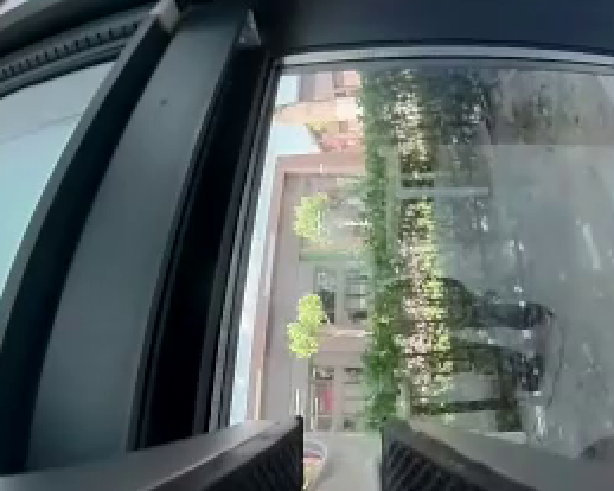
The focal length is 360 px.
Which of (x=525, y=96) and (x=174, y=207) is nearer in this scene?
(x=174, y=207)

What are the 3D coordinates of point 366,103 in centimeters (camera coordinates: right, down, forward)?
(5.8, -14.4, 34.1)

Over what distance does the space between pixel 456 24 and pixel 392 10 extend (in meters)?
0.066

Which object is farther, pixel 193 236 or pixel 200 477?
pixel 193 236

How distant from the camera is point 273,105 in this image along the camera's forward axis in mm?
344

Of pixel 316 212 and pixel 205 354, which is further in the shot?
pixel 316 212

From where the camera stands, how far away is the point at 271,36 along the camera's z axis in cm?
33.3

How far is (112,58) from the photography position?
0.309 meters

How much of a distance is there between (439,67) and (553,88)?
0.134 meters

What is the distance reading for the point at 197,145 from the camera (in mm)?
206

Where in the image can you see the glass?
(586, 252)

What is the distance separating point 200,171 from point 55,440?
0.520 ft

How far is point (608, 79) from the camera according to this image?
0.320m

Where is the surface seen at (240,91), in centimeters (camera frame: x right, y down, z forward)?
(-6.2, -14.0, 31.0)

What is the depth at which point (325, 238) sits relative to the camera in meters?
0.289

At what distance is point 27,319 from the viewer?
0.524 feet

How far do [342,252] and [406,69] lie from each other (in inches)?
8.60

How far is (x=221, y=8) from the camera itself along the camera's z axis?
290 mm
